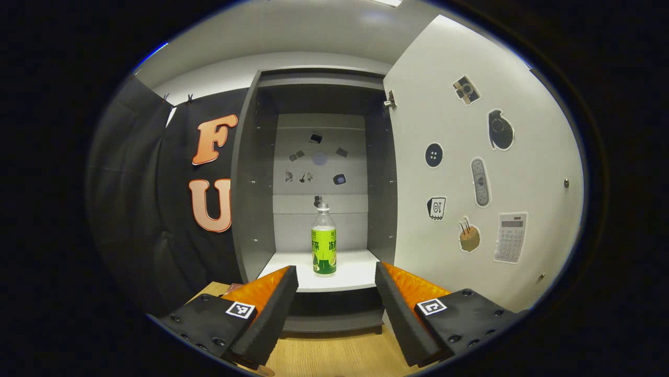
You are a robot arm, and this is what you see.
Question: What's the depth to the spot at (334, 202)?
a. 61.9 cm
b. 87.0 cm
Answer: a.

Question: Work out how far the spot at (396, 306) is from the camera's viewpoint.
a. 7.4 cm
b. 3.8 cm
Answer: a.

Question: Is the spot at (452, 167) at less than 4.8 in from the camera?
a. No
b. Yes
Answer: a.

